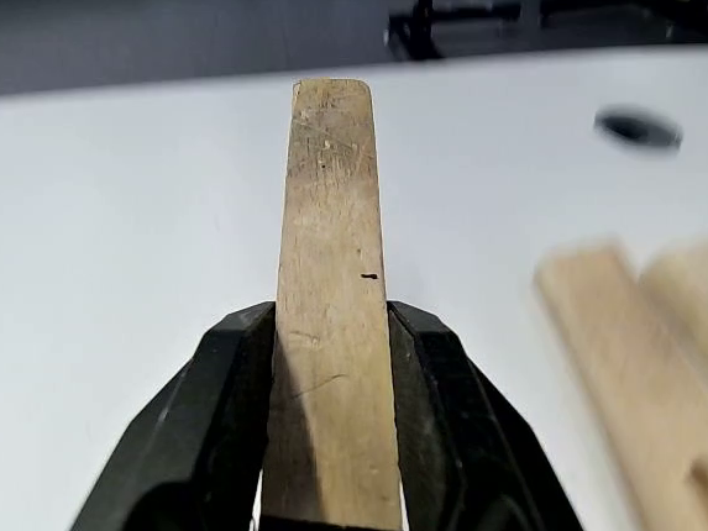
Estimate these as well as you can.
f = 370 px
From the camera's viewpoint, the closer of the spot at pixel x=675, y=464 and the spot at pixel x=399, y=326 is the spot at pixel x=399, y=326.
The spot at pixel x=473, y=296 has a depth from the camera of 194mm.
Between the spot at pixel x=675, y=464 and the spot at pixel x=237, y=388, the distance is 149mm.
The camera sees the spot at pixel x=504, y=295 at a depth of 195mm.
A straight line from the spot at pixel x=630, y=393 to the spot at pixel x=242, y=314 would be 144mm long.
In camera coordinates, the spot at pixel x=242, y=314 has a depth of 86mm.
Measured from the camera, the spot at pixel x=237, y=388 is 65mm away.
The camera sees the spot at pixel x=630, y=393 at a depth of 141mm.
